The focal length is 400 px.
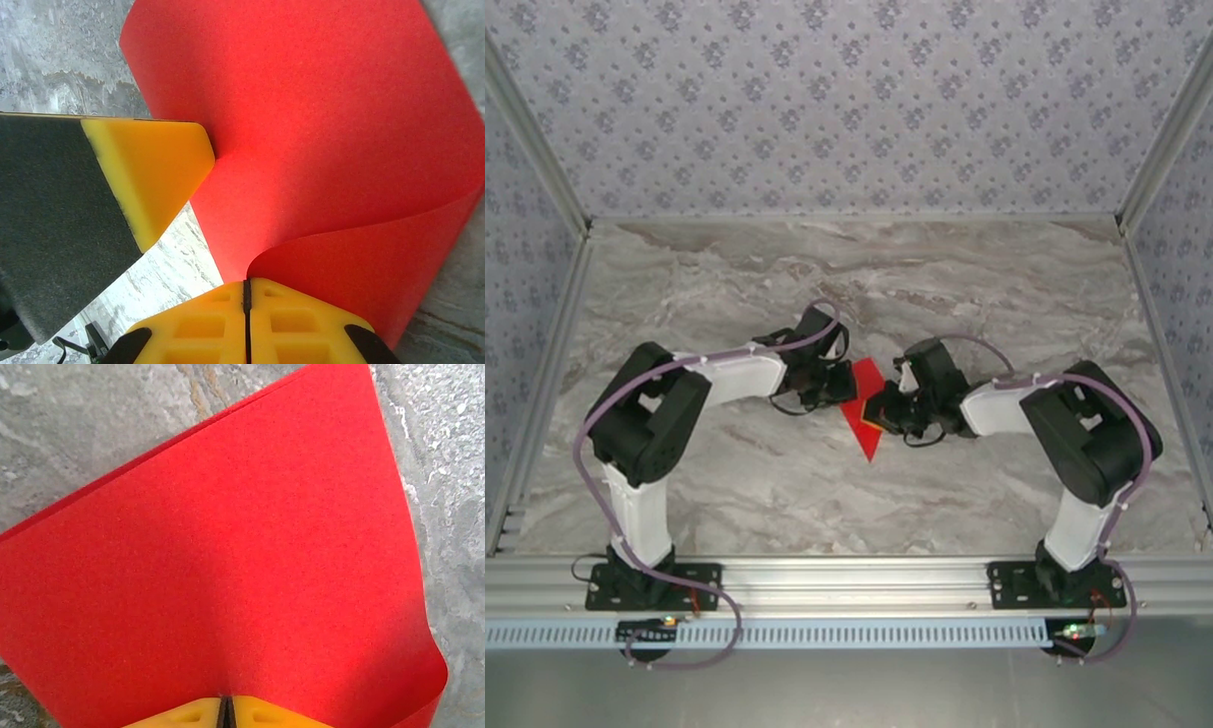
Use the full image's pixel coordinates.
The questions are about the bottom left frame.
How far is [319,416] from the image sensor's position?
89 mm

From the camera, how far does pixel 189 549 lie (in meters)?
0.078

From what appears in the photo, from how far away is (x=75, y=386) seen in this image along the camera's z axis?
65mm

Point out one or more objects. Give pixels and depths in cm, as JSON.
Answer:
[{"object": "doubled paper", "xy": [226, 546], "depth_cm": 8.2}]

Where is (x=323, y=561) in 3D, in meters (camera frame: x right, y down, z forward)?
(0.019, 0.004, 0.097)

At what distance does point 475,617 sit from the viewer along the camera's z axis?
14.0 cm

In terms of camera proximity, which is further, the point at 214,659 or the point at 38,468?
the point at 214,659

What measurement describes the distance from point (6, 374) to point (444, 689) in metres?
0.147

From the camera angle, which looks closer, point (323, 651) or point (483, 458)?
point (323, 651)

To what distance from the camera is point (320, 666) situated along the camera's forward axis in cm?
10.3

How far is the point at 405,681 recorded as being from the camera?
0.122 metres

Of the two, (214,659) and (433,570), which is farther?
(433,570)

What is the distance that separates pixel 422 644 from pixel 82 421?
112mm

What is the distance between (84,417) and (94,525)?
0.018 metres

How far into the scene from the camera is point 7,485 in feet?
0.205

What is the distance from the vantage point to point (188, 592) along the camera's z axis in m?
0.079

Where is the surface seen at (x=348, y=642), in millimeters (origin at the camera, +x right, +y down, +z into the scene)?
(28, 26, 107)
